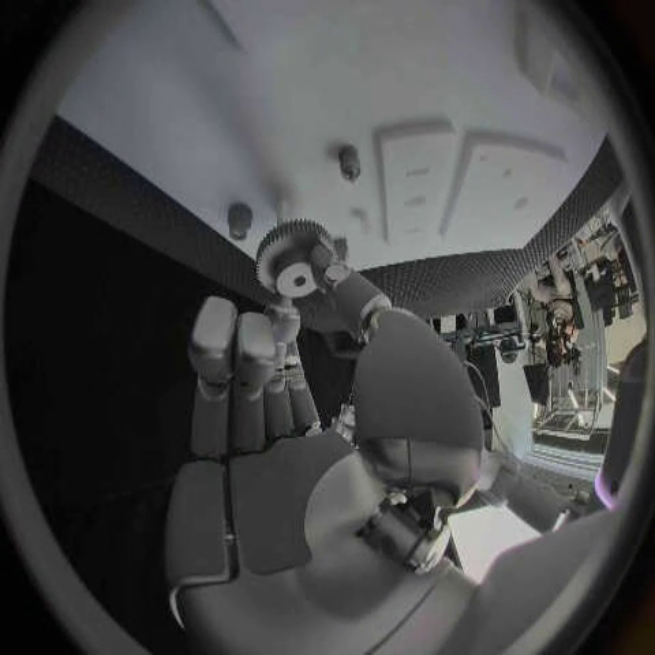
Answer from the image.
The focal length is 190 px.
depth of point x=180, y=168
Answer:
9.4cm
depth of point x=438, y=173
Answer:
10.5cm
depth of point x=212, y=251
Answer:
20.1cm
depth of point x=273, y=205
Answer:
14.6cm
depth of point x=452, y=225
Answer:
16.0cm
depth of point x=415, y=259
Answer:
23.7cm
